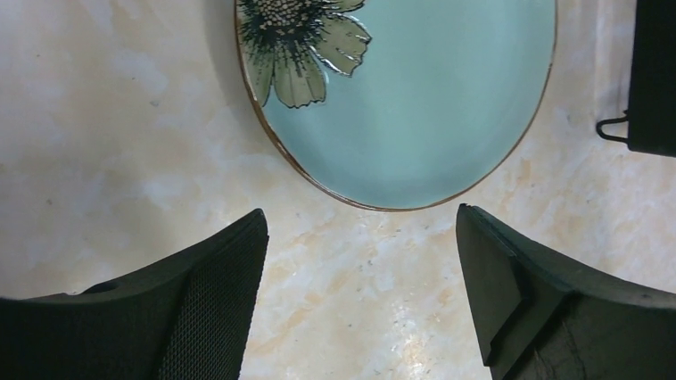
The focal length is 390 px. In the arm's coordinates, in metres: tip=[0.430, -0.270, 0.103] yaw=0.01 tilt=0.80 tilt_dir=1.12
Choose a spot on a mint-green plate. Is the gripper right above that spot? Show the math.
Mint-green plate: at (395, 76)
Going straight down, the gripper lands at: (320, 186)
Error right in the image: about 0.052 m
Error up in the image: about 0.058 m
Image right, in the arm's axes = (cos(yaw), sin(yaw)) = (cos(0.01), sin(0.01)) = (1.000, 0.010)
Image up, in the arm's axes = (-sin(yaw), cos(yaw)) = (-0.010, 1.000)
Move = error right * image right + error up * image up = 0.052 * (1.000, 0.010) + 0.058 * (-0.010, 1.000) = (0.051, 0.059) m
New position = tip + move = (0.430, -0.270) + (0.051, 0.059) = (0.481, -0.211) m
Distance to move = sqrt(0.051^2 + 0.059^2) = 0.078 m
Lined up (within 0.02 m)? 0.078 >= 0.02, so no
